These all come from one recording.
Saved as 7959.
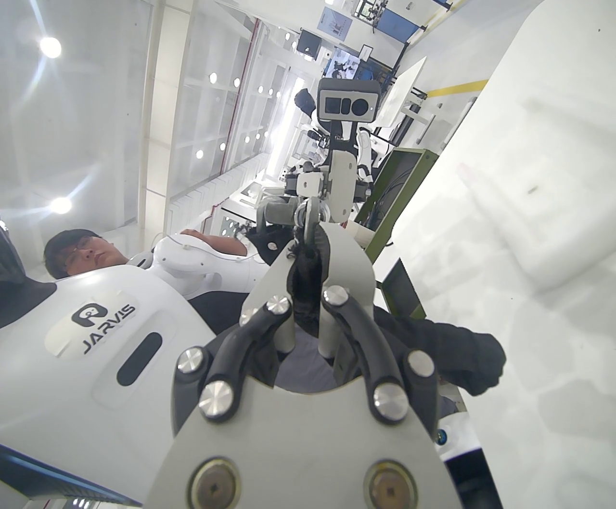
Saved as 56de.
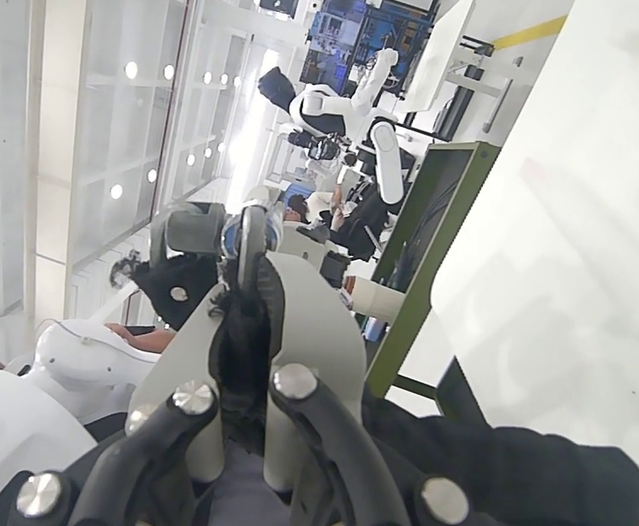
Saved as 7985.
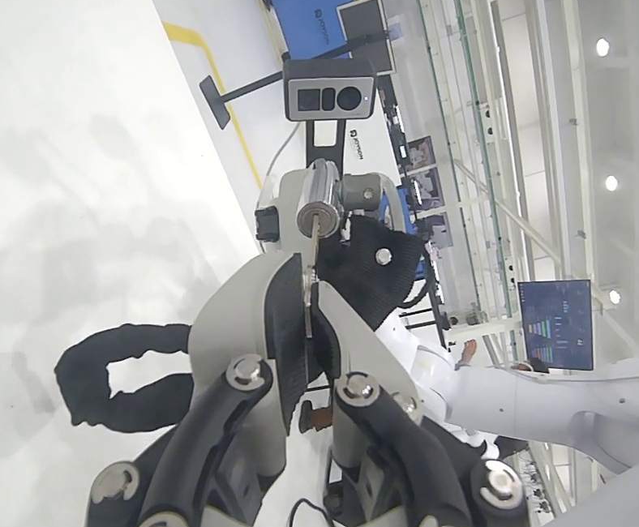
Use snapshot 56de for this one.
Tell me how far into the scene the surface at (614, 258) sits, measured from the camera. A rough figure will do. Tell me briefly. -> Around 0.3 m.
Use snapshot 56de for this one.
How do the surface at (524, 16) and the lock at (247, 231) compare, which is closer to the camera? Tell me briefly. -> The lock at (247, 231), it seems.
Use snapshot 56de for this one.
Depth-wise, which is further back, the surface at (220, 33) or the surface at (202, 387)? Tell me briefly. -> The surface at (220, 33), by depth.
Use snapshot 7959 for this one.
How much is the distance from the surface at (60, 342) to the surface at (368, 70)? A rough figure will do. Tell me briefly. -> 5.3 m or so.
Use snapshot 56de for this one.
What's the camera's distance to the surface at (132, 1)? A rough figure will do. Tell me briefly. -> About 4.5 m.
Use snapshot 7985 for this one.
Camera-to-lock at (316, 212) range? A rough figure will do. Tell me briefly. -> About 0.2 m from the camera.
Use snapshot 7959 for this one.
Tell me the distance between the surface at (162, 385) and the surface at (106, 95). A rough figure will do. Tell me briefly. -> 4.5 m
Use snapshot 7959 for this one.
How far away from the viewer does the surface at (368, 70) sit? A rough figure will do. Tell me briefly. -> Roughly 4.1 m from the viewpoint.
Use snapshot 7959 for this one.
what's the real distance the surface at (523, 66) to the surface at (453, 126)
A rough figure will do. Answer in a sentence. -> They're about 1.9 m apart.
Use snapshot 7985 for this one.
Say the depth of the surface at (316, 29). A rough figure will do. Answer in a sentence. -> The surface at (316, 29) sits about 3.9 m away.
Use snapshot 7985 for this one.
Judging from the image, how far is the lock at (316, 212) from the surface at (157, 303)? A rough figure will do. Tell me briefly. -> Looks like 0.3 m.
